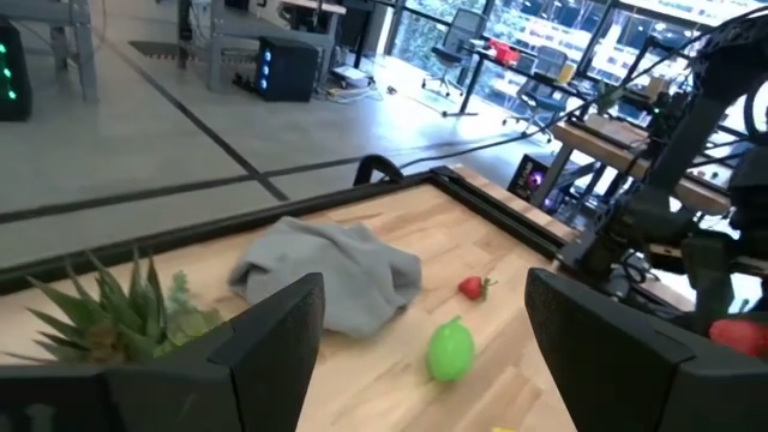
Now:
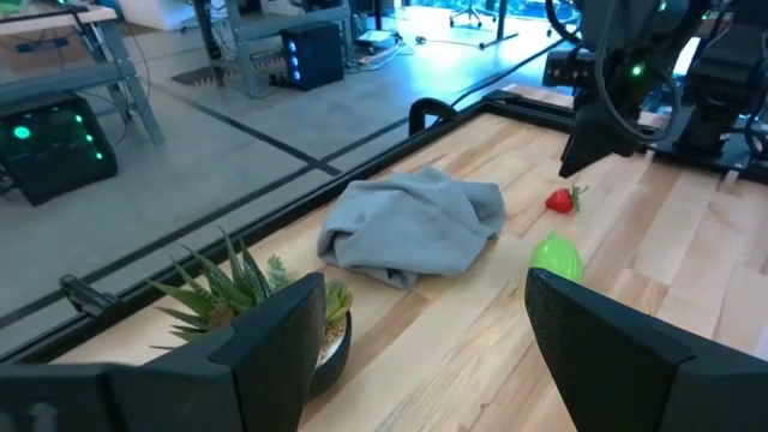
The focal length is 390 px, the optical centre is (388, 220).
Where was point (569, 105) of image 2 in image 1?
[502, 199]
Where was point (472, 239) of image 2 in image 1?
[383, 305]
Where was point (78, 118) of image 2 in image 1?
[2, 48]
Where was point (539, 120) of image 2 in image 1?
[473, 205]
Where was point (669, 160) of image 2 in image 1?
[569, 274]
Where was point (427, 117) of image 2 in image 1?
[375, 172]
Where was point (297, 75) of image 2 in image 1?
[263, 83]
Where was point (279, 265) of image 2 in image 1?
[183, 284]
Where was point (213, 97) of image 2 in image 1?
[168, 76]
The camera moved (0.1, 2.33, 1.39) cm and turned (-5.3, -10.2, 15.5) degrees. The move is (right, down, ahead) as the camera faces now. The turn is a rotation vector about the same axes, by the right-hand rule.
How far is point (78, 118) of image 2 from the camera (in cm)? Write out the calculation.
In image 1: (2, 48)
Lens distortion: small
With the camera's turn undone = (2, 48) rotated by (5.3, 10.2, -15.5) degrees = (80, 123)
Disparity in y = 123 - 118 = 5 px, too small to triangulate
Estimated depth: about 223.6 cm
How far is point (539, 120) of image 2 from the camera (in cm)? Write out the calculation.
In image 1: (473, 205)
Lens distortion: small
With the camera's turn undone = (473, 205) rotated by (5.3, 10.2, -15.5) degrees = (537, 134)
Disparity in y = 134 - 120 = 14 px
Pixels from centre = 134 - 220 = -86 px
Depth = (focal length * move down - pixels from centre * move ahead) / disparity = (390 * 2.33 - (-86) * 1.39) / 14 = (908.7 - (-119.54)) / 14 = 1028.24 / 14 = 73.4 cm
